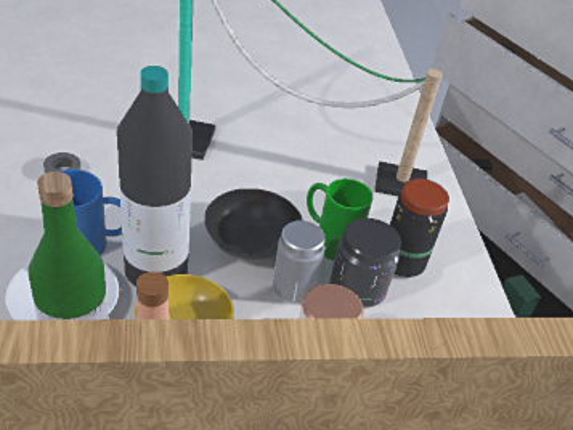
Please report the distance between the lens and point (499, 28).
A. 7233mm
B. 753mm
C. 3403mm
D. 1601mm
D
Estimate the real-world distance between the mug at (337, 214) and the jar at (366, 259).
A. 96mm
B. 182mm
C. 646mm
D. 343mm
A
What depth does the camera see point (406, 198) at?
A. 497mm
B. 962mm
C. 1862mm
B
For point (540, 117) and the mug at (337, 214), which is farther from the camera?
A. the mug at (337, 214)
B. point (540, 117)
B
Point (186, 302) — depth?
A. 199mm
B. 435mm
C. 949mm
C
